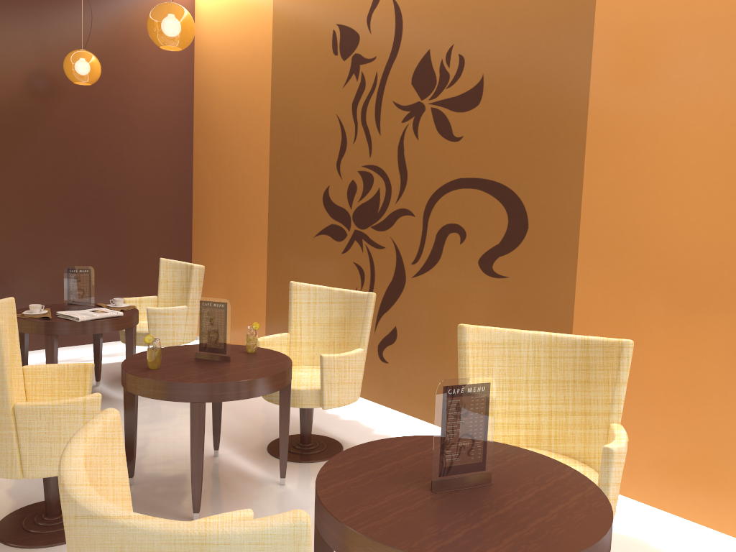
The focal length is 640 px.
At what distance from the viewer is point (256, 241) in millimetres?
5887

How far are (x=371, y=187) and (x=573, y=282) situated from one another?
177 centimetres

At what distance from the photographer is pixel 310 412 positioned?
3.96 meters

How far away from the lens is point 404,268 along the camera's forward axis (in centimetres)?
443

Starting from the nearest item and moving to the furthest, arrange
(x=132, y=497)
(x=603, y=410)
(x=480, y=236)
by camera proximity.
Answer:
(x=603, y=410), (x=132, y=497), (x=480, y=236)

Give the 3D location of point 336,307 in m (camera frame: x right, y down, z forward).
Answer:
(-0.21, 0.21, 4.23)

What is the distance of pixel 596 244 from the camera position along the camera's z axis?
3332mm

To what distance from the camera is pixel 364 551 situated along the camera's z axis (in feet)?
5.30

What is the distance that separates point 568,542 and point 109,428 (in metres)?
1.15

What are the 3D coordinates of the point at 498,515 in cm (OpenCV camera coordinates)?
(36, 66, 175)

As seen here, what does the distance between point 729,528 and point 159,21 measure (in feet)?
13.6

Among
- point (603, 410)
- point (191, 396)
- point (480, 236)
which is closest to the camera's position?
point (603, 410)

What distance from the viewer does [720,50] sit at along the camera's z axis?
285 cm

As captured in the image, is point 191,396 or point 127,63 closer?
point 191,396

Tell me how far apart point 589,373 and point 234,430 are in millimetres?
2492

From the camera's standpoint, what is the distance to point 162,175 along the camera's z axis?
6609mm

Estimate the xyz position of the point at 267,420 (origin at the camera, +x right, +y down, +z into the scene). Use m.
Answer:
(-0.71, 1.02, 4.53)

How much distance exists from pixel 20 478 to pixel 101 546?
1.89 metres

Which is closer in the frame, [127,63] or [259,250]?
[259,250]

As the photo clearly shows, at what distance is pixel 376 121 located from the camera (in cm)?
459

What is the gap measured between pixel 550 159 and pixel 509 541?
2.41m

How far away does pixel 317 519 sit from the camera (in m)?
1.83

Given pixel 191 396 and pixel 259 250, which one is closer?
pixel 191 396
